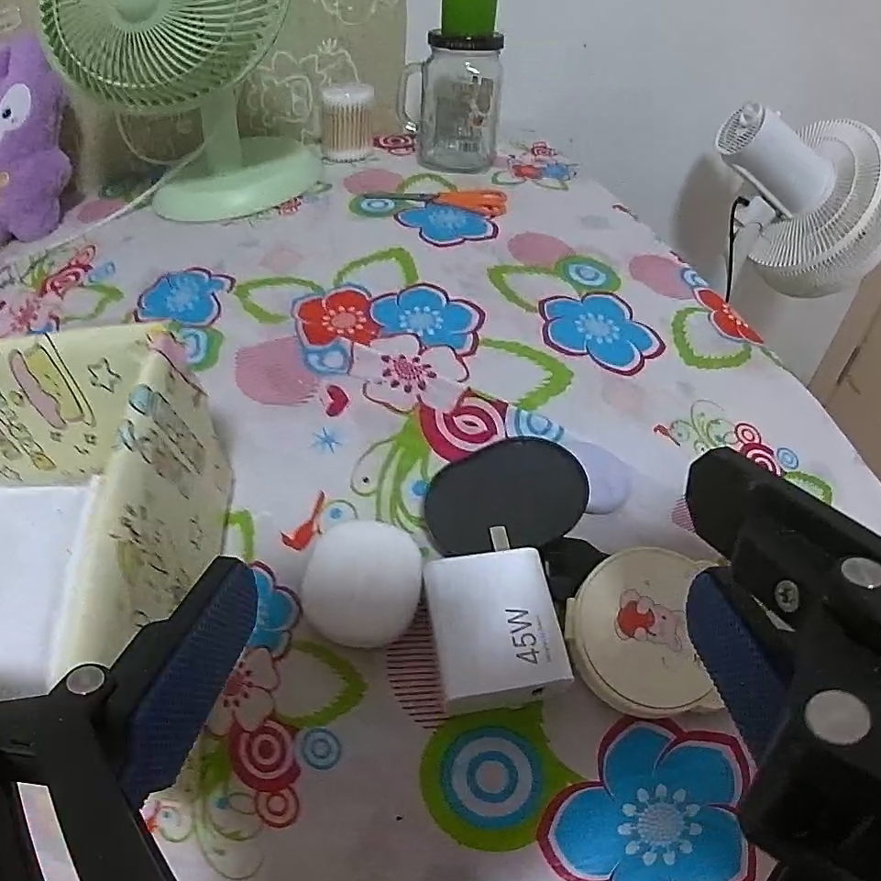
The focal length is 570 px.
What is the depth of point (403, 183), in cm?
49.9
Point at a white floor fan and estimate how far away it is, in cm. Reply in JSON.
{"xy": [820, 197], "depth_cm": 60.8}
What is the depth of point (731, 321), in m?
0.38
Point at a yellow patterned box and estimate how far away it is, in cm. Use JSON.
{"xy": [4, 409], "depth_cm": 18.8}
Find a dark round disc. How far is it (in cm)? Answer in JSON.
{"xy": [507, 500], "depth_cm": 24.0}
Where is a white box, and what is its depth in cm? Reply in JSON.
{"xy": [4, 545], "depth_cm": 20.2}
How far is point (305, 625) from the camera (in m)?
0.21
